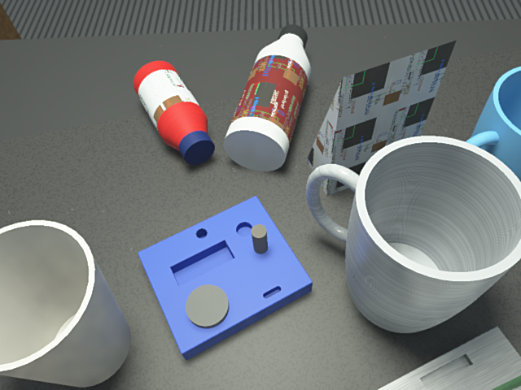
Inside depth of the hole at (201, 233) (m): 0.013
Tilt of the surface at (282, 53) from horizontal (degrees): 4
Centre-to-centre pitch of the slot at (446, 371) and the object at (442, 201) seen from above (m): 0.071
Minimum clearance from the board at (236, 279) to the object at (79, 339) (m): 0.026
